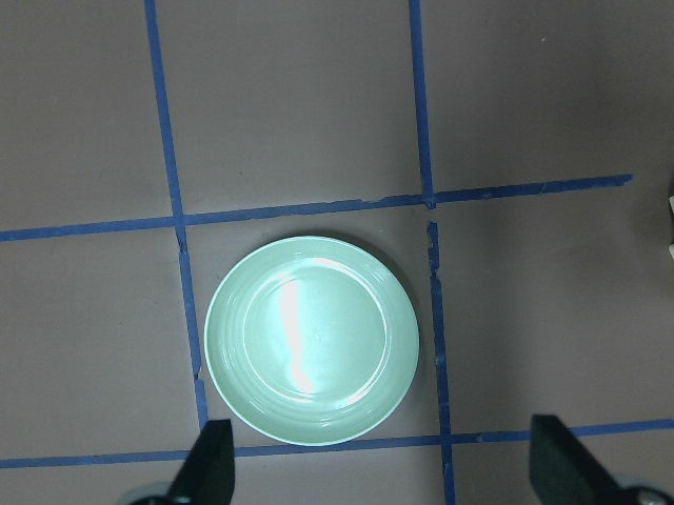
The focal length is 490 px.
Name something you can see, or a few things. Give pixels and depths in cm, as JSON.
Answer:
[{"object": "green plate", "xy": [312, 338], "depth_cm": 48.4}]

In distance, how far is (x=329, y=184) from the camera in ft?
1.534

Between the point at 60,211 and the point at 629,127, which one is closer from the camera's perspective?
the point at 629,127

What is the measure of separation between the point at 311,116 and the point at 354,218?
0.344ft

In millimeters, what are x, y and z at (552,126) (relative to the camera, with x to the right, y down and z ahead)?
(196, -116, 452)

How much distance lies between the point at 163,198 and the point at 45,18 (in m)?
0.202

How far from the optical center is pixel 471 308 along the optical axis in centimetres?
47.6

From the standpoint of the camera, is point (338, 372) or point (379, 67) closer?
point (379, 67)

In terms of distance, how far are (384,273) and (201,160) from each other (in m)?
0.208

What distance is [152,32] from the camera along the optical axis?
0.458 m

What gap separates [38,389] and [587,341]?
560 millimetres

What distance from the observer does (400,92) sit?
1.490 feet

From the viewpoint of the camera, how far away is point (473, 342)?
480mm

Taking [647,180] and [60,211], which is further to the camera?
[60,211]

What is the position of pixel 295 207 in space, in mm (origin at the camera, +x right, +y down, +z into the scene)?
(-45, -43, 472)

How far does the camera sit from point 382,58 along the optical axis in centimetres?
45.1

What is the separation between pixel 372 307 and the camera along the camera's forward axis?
477 mm

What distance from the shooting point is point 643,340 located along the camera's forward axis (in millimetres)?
472
